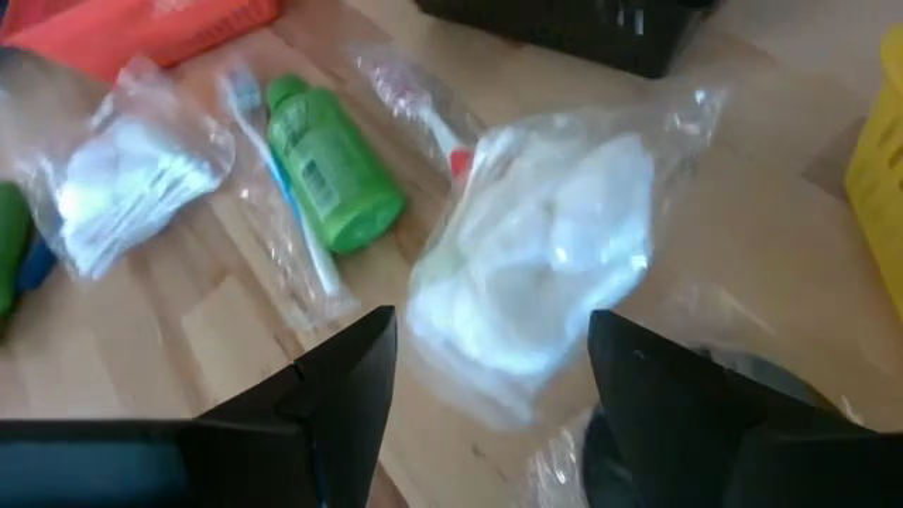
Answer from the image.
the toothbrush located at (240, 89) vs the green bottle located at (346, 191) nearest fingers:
the green bottle
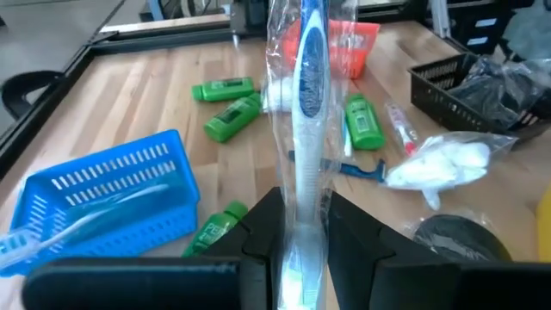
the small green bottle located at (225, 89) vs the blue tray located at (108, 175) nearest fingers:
the blue tray
